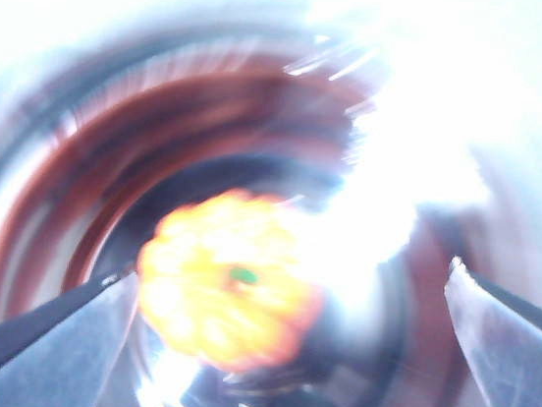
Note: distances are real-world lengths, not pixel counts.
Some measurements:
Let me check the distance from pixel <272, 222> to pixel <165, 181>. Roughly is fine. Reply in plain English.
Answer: Roughly 8 cm in a straight line.
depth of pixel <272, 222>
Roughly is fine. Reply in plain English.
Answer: It's 22 cm away.
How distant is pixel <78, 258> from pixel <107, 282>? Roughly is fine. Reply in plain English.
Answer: ~14 cm
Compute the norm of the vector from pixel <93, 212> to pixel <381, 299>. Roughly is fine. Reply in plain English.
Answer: Roughly 16 cm in a straight line.
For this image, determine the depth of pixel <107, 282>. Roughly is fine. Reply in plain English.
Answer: 11 cm.
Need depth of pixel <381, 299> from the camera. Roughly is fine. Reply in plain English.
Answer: Somewhere near 24 cm.
